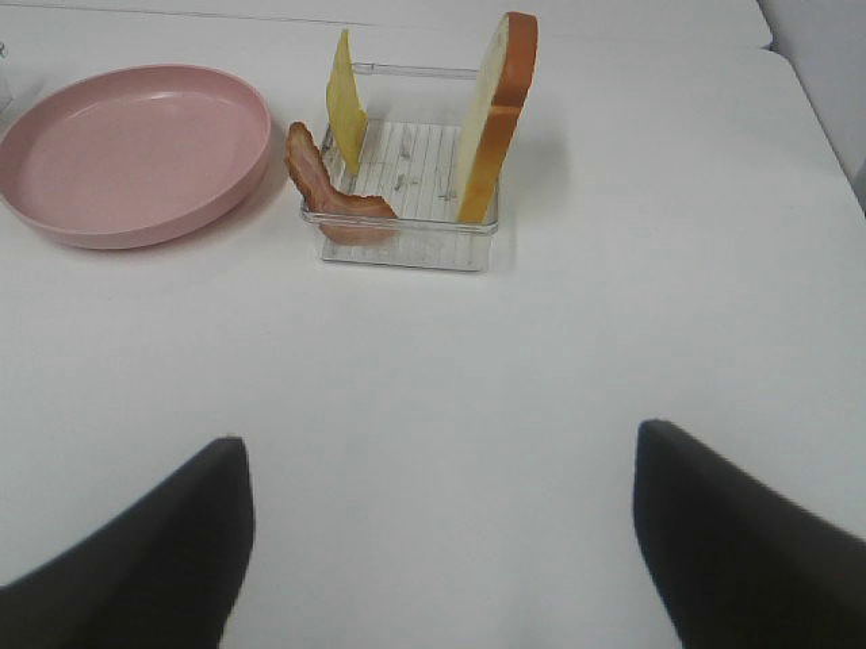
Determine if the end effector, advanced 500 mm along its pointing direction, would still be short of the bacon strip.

no

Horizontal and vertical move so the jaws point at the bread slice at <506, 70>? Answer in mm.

right: 52 mm, up: 55 mm

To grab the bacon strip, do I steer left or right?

left

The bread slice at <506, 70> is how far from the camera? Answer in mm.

approximately 413 mm

